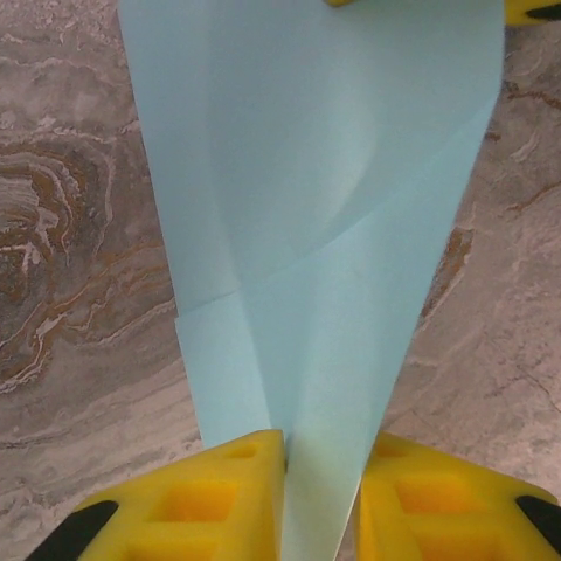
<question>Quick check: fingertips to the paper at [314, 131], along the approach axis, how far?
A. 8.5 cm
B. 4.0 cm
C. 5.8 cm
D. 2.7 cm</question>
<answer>C</answer>
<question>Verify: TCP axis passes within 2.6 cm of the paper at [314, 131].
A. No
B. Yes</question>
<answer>A</answer>
